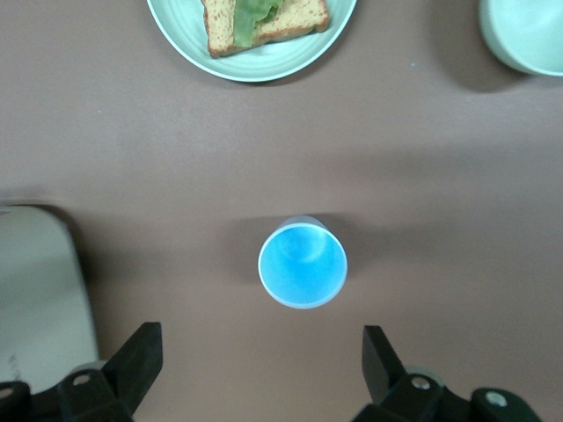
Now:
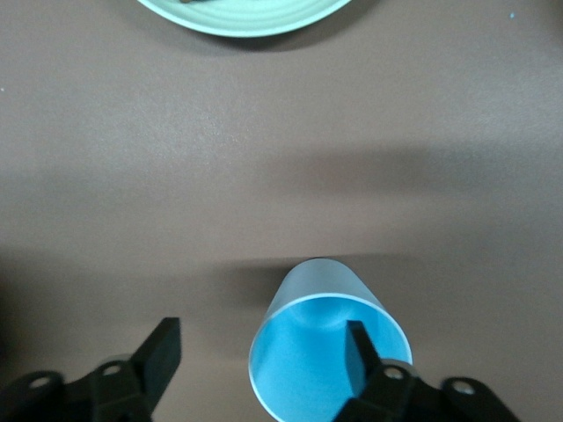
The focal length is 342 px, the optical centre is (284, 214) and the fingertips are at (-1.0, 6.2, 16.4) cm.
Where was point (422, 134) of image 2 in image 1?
[364, 137]
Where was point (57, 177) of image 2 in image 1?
[132, 166]
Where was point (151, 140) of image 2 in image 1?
[193, 141]
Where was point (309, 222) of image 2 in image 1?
[294, 193]
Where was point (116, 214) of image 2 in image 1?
[170, 189]
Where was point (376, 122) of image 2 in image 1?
[334, 129]
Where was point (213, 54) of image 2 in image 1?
[232, 89]
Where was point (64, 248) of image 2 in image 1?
[135, 211]
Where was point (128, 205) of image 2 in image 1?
[178, 183]
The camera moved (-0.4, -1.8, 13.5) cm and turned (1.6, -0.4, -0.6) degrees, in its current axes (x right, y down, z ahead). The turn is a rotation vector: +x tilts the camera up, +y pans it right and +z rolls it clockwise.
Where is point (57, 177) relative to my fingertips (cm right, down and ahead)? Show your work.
Same point in image 1: (132, 166)
Lens distortion: small
Without the rotation = (132, 166) rotated by (-1.6, 0.4, 0.6) degrees = (136, 174)
Disparity in x = 136 − 57 = 79 px
Pixels from centre = 136 − 284 = -148 px
Depth = (focal length × move right − pixels from centre × move ahead) ÷ disparity = (342 × (-0.4) − (-148) × 13.5) ÷ 79 = (-136.8 − (-1998)) ÷ 79 = 1861.2 ÷ 79 = 23.6 cm
Right of the camera ≈ -15.9 cm
Down from the camera ≈ -2.6 cm
Offset = (right, down, depth) − fingertips = (-15.9, -2.6, 23.6) − (-1.0, 6.2, 16.4) = (-14.9, -8.8, 7.2) cm
Between the fingers? no
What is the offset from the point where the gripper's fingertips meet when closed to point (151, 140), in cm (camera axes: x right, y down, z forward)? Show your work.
Same point in image 1: (193, 141)
Lens distortion: small
Without the rotation = (193, 141) rotated by (-1.6, 0.4, 0.6) degrees = (197, 150)
Disparity in x = 197 − 151 = 46 px
Pixels from centre = 197 − 284 = -87 px
Depth = (focal length × move right − pixels from centre × move ahead) ÷ disparity = (342 × (-0.4) − (-87) × 13.5) ÷ 46 = (-136.8 − (-1174.5)) ÷ 46 = 1037.7 ÷ 46 = 22.6 cm
Right of the camera = (x − centre x) × depth ÷ focal length = (151 − 284) × 22.6 ÷ 342 = -8.8 cm
Down from the camera = (y − centre y) × depth ÷ focal length = (140 − 214) × 22.6 ÷ 342 = -4.9 cm
Offset = (right, down, depth) − fingertips = (-8.8, -4.9, 22.6) − (-1.0, 6.2, 16.4) = (-7.8, -11.1, 6.2) cm
Between the fingers? no
